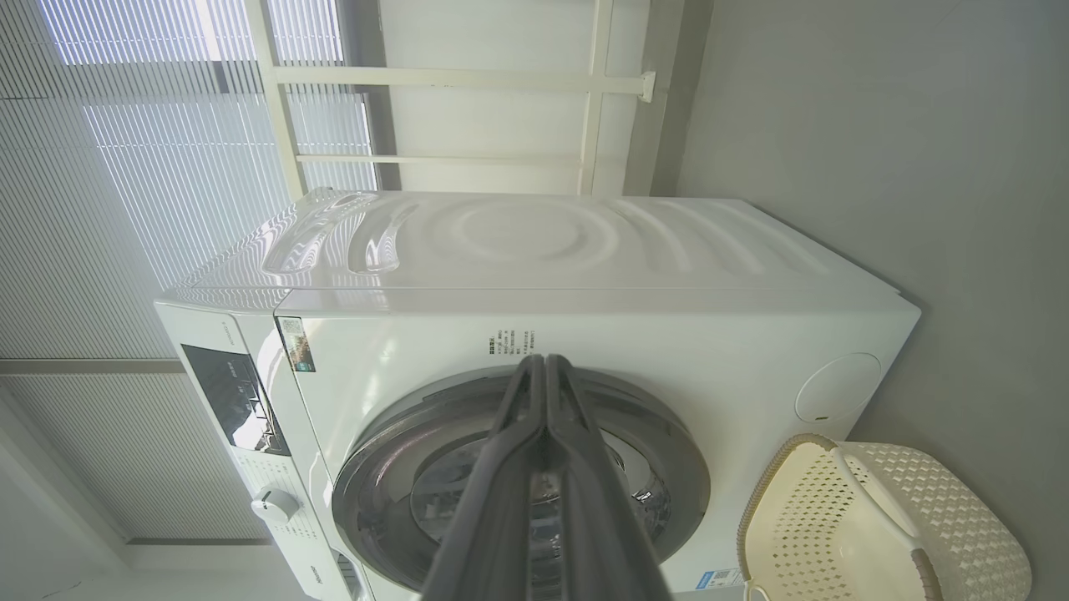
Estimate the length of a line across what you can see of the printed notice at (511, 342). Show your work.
Real size: about 4.8 cm
Edges: (488, 342), (534, 342)
Size in the image = 534 - 488 = 46 px
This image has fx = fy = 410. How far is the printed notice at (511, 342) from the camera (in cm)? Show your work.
Depth = focal length * real size / size in the image = 410 * 4.8 / 46 = 42.8 cm
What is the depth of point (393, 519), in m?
0.530
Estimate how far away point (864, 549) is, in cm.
54.2
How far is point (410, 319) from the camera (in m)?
0.411
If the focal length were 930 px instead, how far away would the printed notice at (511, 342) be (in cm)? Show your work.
Depth = focal length * real size / size in the image = 930 * 4.8 / 46 = 97.0 cm
